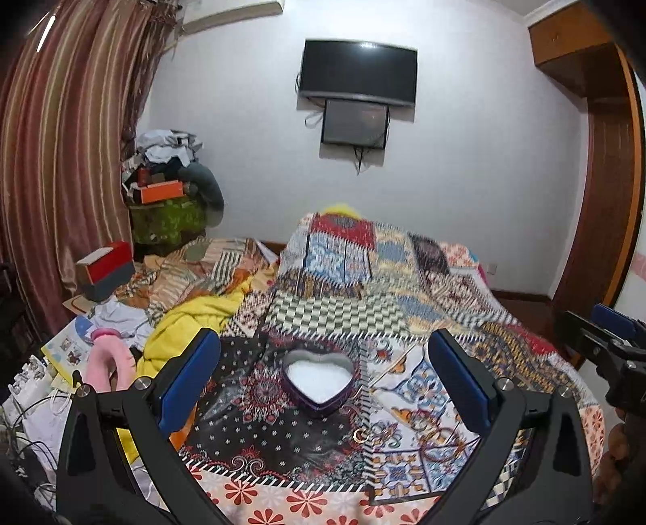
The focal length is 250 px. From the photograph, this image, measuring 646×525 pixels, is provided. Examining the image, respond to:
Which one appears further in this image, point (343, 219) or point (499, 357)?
point (343, 219)

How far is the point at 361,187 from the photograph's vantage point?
62.17 inches

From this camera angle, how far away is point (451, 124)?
131.9 cm

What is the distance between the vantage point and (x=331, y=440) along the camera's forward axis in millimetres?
232

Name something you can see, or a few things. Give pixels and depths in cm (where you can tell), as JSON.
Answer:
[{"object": "purple heart-shaped tin", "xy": [318, 382], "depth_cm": 29.8}, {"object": "patchwork bedspread", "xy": [404, 291], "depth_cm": 60.5}, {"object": "small gold ring", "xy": [357, 435]}]

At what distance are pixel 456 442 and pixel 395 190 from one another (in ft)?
5.033

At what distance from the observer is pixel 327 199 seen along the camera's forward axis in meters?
1.640

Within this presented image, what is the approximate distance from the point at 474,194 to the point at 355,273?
1.295m

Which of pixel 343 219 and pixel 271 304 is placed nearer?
pixel 271 304

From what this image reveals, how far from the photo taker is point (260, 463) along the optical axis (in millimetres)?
203

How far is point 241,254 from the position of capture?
1103 mm

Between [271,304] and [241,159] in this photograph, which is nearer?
[271,304]

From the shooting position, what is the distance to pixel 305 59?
1.214 meters

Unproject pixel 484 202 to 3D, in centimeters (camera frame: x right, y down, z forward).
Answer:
(115.5, -41.4, 148.7)

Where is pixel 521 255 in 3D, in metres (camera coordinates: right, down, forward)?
(1.650, -0.041, 1.587)

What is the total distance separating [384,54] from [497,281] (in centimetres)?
192.3

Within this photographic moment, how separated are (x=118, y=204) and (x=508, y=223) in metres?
2.835

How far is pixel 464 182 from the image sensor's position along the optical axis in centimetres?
145.8
